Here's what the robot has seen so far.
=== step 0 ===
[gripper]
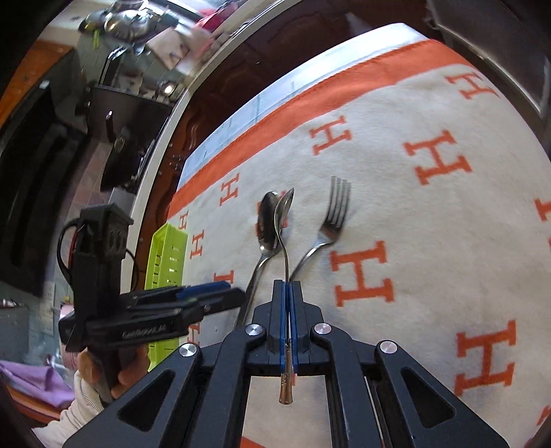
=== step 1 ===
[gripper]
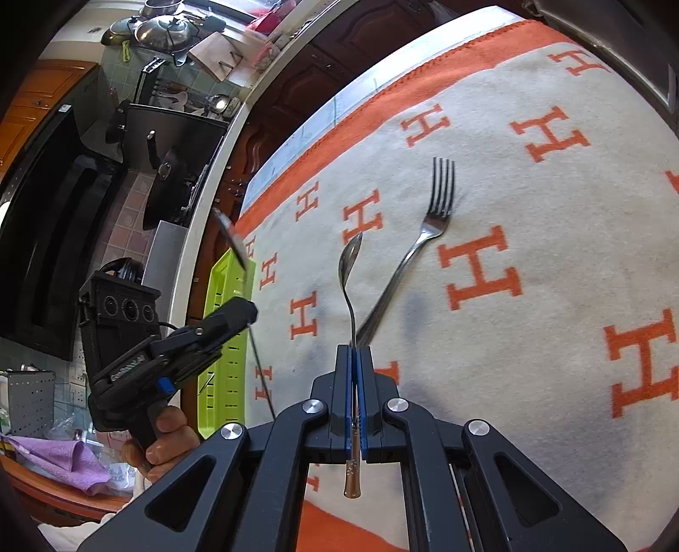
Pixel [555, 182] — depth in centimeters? 10.2 cm
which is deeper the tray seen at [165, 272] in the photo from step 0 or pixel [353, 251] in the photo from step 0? the tray seen at [165, 272] in the photo from step 0
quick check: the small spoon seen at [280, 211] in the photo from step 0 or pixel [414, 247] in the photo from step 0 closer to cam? pixel [414, 247] in the photo from step 0
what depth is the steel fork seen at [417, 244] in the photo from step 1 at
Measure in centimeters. 16.4 cm
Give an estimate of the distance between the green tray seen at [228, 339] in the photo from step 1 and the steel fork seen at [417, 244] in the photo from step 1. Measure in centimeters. 13.8 cm
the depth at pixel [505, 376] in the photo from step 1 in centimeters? 10.7 cm
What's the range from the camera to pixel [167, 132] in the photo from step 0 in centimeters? 62.3 cm
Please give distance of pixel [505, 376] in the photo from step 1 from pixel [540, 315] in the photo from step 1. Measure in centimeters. 3.4 cm
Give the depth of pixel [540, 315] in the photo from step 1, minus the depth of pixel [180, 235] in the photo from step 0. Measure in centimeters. -24.8 cm
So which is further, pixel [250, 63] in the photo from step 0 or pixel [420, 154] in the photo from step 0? pixel [250, 63] in the photo from step 0
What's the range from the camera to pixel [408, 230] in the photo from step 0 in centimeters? 13.0 cm
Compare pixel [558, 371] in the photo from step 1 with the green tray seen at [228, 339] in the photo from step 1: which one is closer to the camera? pixel [558, 371] in the photo from step 1
